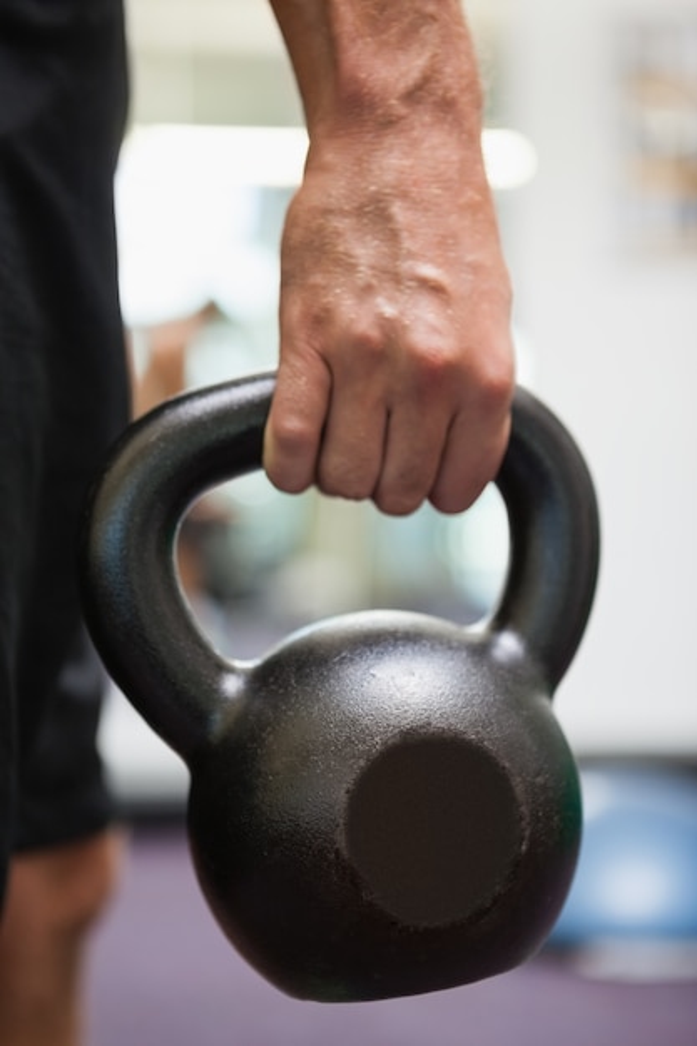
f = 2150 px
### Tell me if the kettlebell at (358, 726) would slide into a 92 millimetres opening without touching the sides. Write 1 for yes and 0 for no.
0

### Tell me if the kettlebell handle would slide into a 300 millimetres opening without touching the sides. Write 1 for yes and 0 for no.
1

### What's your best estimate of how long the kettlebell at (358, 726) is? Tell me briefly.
About 222 millimetres, I think.

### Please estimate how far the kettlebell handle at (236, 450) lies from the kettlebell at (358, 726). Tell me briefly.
I get 111 millimetres.

